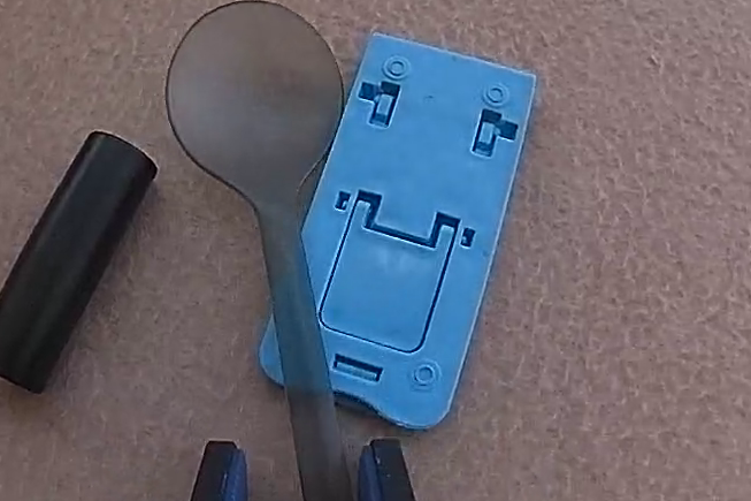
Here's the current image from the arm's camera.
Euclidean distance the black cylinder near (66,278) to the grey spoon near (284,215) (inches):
1.7
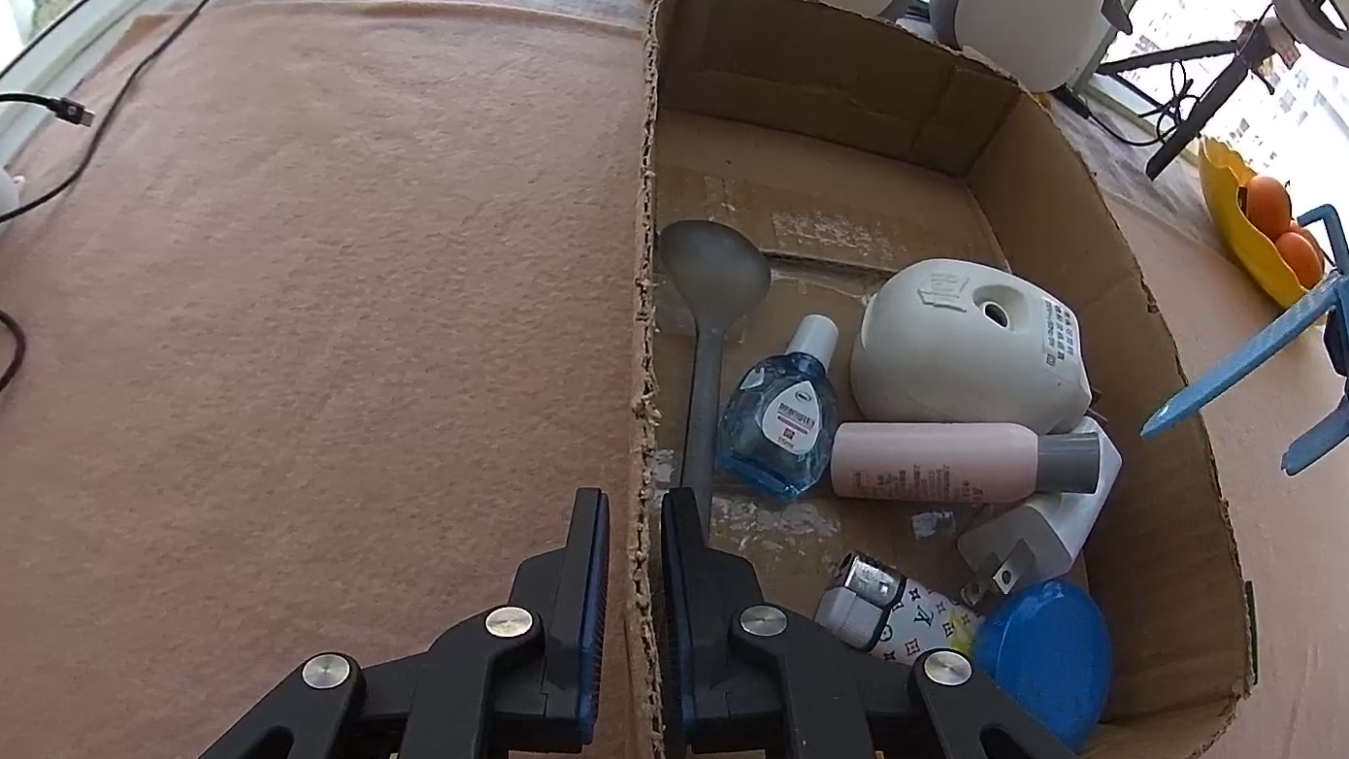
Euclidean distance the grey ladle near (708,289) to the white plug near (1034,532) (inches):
4.5
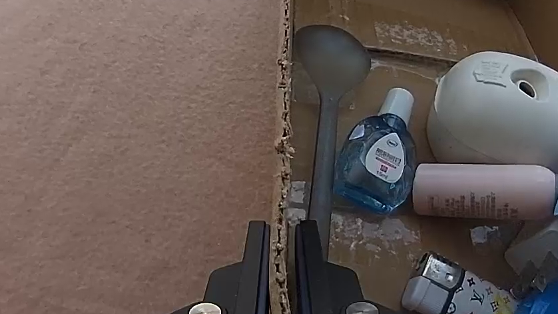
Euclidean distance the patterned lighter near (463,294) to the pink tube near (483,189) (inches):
1.5
